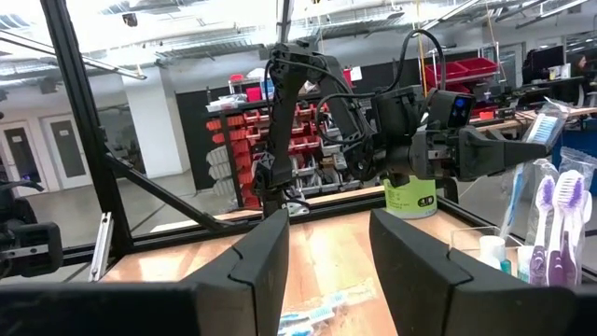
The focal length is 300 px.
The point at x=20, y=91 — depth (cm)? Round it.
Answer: 467 cm
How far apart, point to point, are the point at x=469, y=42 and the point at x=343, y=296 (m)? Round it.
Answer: 5.77 m
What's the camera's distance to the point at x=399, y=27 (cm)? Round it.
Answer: 505 cm
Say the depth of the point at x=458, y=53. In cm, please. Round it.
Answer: 499 cm
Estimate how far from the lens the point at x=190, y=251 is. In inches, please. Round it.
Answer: 26 in
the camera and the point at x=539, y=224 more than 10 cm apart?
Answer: yes
